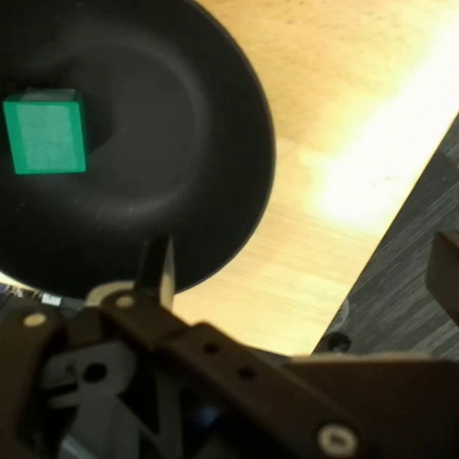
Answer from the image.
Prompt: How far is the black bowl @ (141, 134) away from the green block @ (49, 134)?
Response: 5 centimetres

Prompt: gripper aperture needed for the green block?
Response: 4 centimetres

